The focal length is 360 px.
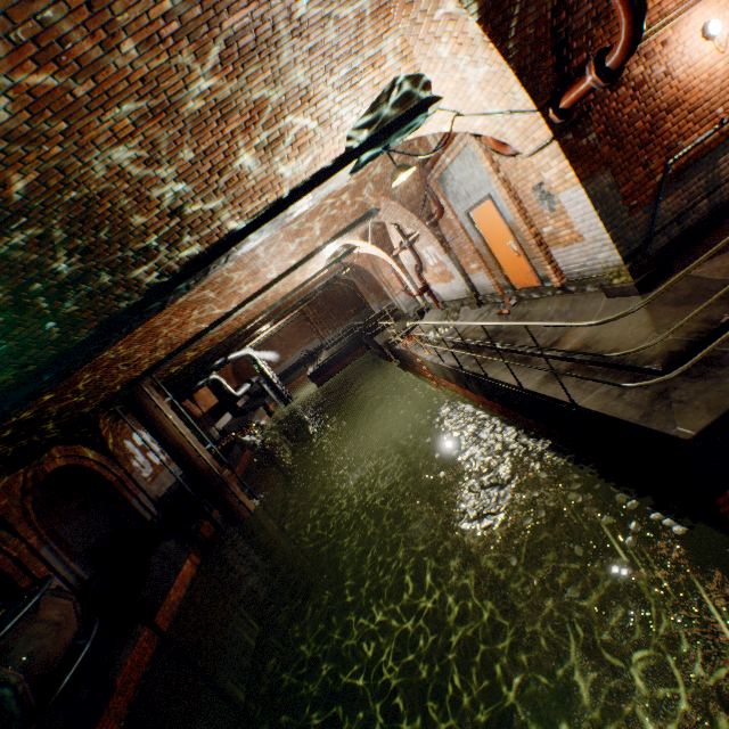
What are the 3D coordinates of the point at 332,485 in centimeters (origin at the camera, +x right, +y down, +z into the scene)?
(-187, 699, 2100)

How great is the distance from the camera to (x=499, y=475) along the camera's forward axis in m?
11.7

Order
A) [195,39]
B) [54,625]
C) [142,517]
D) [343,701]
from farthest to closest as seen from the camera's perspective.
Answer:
[142,517] > [343,701] > [54,625] > [195,39]

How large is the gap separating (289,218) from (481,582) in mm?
9954

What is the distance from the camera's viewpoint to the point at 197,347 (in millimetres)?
13625

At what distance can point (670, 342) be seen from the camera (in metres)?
4.49

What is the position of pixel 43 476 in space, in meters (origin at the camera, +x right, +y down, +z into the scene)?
(-10.27, 3.60, 11.68)

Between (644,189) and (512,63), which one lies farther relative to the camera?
(644,189)

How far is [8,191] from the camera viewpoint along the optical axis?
2.49 metres

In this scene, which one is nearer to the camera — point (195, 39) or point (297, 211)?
point (195, 39)

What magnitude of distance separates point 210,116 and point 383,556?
1380cm

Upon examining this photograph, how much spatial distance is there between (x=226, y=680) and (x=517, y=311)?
12.3 metres

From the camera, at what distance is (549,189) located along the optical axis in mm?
5934

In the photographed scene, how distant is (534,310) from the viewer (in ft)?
25.7

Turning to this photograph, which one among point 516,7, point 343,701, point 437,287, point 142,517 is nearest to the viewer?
point 516,7

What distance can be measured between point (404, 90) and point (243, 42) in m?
2.63

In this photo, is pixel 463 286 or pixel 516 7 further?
pixel 463 286

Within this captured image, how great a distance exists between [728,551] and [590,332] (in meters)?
3.21

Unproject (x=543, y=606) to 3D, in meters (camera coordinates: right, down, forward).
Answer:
(3.94, 5.32, 8.01)

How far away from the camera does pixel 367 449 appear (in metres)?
22.8

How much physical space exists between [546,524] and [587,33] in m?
9.55

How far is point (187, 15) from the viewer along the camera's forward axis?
219 centimetres

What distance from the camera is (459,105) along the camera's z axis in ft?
17.0
